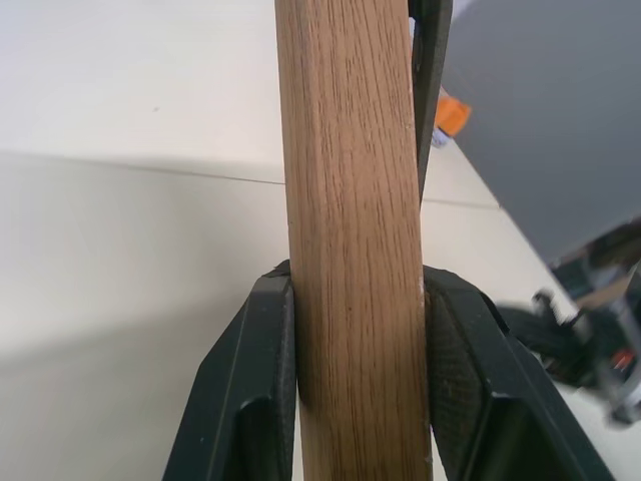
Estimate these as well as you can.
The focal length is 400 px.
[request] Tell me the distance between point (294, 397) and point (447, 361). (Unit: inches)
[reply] 1.2 in
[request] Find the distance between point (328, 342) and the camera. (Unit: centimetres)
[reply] 7.4 cm
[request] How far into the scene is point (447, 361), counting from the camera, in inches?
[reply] 2.7 in
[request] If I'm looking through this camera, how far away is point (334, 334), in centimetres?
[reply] 7.4 cm
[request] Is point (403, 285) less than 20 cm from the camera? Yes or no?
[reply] Yes
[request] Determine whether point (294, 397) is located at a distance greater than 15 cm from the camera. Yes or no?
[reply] No
